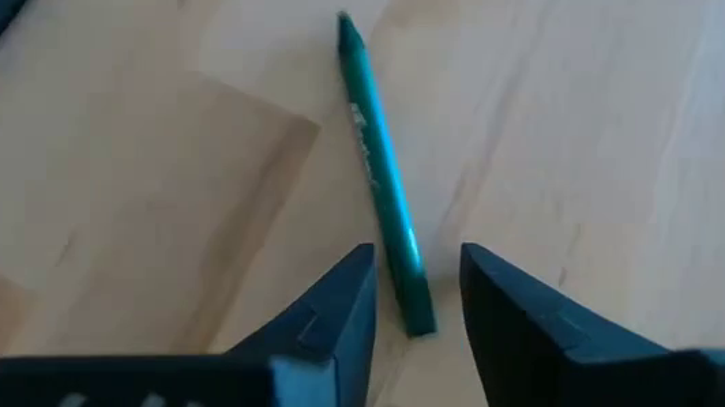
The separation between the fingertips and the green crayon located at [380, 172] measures 24 mm.
